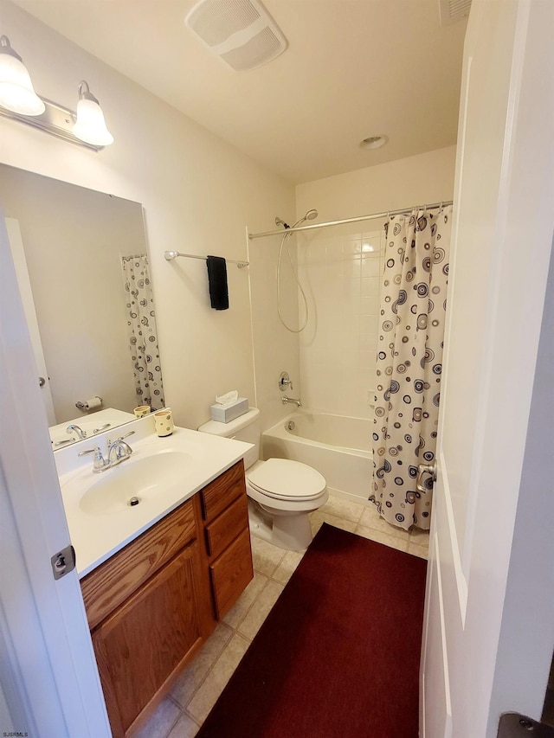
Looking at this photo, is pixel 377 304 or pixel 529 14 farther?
pixel 377 304

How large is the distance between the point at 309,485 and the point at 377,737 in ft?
3.05

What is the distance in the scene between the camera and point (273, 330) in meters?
2.46

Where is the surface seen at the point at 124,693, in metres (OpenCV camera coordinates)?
(-0.46, 0.97, 0.89)

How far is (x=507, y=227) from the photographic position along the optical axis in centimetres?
33

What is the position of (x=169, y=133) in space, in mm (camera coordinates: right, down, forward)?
(-549, -1200, 1512)

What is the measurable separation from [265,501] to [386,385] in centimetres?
107

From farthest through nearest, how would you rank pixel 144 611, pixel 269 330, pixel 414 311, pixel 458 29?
pixel 269 330
pixel 414 311
pixel 458 29
pixel 144 611

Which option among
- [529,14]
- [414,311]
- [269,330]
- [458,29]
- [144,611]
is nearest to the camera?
[529,14]

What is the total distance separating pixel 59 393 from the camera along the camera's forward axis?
3.92 ft

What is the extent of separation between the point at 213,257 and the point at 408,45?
1.26 meters

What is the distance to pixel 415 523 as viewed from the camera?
195 centimetres

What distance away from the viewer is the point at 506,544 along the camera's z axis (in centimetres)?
26

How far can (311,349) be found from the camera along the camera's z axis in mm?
2836

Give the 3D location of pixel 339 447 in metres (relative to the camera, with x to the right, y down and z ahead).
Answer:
(0.48, 0.60, 2.28)

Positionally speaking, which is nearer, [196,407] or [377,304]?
[196,407]

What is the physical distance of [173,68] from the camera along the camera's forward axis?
1284mm

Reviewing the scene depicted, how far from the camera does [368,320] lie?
2.53 metres

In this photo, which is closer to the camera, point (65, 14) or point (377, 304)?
point (65, 14)

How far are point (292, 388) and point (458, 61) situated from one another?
223 centimetres

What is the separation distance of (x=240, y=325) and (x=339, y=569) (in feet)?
5.31

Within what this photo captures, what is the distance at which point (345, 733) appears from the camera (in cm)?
104

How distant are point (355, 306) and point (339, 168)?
1070 mm
